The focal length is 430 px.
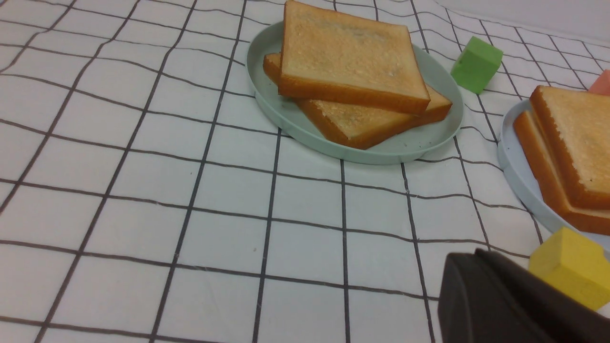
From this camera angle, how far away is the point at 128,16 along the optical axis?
37.7 cm

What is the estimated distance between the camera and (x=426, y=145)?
34.4cm

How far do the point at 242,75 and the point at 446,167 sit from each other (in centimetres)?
18.0

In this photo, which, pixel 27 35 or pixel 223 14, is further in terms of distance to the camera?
pixel 223 14

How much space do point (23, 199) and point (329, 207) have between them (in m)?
0.176

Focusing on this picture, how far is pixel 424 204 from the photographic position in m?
0.302

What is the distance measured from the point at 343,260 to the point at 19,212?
0.590 ft

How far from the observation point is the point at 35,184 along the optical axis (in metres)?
0.244

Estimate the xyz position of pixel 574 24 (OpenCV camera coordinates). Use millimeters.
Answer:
(346, -199, 560)

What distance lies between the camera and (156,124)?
11.67 inches

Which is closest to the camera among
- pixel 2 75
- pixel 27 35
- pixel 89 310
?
pixel 89 310

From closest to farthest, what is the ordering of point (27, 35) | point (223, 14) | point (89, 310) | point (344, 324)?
point (89, 310)
point (344, 324)
point (27, 35)
point (223, 14)

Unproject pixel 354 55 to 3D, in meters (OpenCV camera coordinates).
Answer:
(0.038, -0.099, 0.349)

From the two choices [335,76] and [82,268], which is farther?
[335,76]

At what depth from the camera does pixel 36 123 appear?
0.272 meters

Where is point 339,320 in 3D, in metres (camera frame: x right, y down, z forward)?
(0.017, 0.077, 0.230)

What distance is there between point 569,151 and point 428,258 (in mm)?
145

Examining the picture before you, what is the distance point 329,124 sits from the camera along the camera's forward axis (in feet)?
1.027

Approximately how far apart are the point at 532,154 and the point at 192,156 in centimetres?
26.9

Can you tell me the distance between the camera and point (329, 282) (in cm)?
24.4

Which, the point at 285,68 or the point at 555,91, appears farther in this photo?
the point at 555,91

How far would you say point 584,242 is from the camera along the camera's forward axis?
26.2cm

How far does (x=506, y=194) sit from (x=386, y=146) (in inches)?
3.75
